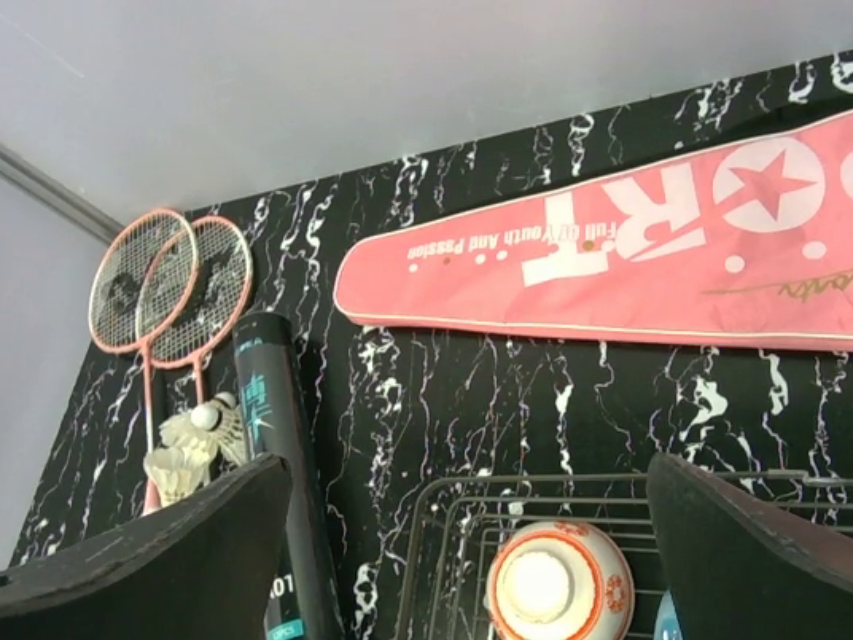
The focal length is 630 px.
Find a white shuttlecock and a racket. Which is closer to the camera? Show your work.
White shuttlecock: pixel (175, 470), depth ~ 66.8 cm
Racket: pixel (147, 271), depth ~ 90.8 cm
Compare the depths: 66.8 < 90.8
Closer: white shuttlecock
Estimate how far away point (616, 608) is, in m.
0.43
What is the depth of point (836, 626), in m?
0.07
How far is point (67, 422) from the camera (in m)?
0.85
